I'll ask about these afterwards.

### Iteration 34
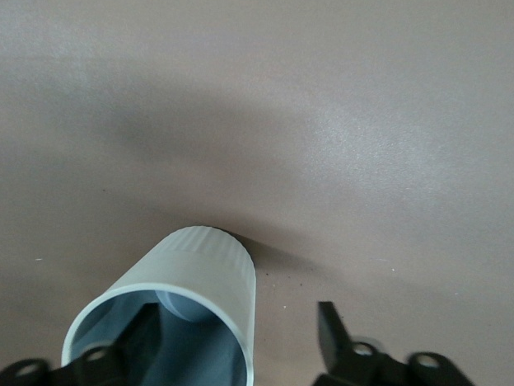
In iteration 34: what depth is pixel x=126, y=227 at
0.223 meters

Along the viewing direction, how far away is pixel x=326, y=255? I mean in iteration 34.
0.219 meters


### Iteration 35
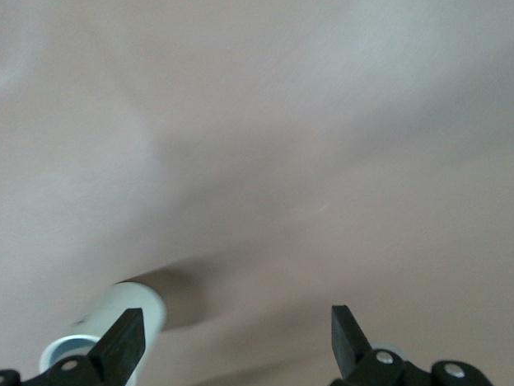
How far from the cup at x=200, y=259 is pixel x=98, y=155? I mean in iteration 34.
0.110 meters

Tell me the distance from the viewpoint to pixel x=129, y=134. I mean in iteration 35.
0.327 meters

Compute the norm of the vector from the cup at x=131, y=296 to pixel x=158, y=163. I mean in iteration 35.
0.145 meters

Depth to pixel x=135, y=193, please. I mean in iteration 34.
0.218 meters

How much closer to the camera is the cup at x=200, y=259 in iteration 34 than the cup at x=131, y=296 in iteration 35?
0.174 meters

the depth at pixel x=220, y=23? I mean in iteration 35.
0.293 meters

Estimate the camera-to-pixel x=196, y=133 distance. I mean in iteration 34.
0.208 meters

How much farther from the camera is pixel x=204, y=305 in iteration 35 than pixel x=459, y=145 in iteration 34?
0.175 meters

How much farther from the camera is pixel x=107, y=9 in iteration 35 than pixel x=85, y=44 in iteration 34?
0.095 meters

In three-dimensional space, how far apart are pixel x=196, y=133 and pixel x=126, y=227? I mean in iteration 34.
0.083 meters

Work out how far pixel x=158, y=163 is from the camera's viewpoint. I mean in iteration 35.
0.333 meters

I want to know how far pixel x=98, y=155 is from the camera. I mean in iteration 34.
0.214 meters

